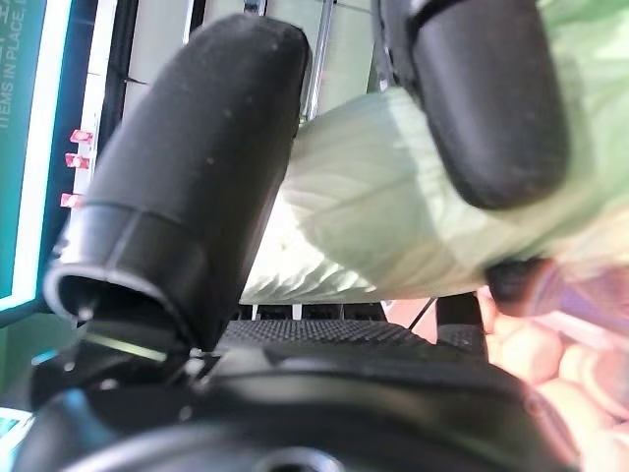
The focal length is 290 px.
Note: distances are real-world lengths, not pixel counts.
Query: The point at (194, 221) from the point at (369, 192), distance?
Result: About 53mm
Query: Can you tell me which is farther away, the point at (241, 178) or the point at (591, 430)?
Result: The point at (591, 430)
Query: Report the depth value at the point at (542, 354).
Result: About 371mm
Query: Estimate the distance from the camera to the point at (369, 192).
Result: About 86mm
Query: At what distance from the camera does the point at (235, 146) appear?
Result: About 62mm
